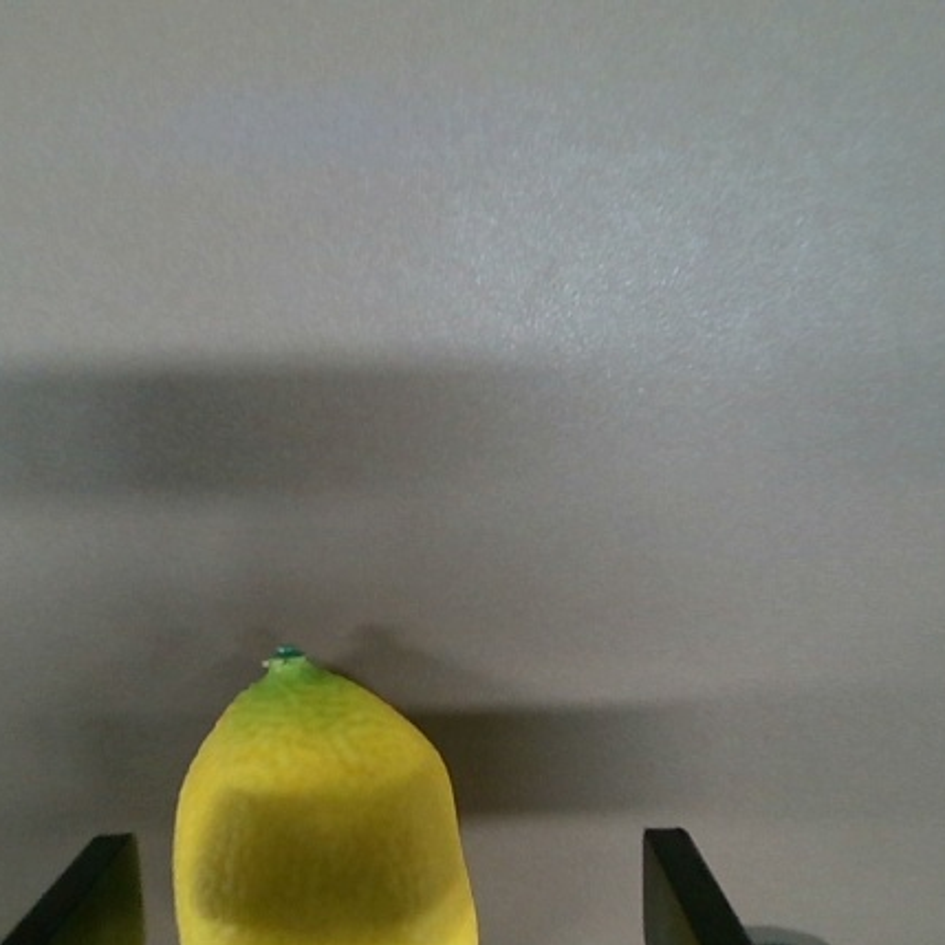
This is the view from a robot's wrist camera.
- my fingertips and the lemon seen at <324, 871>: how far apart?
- 1.5 cm, roughly.
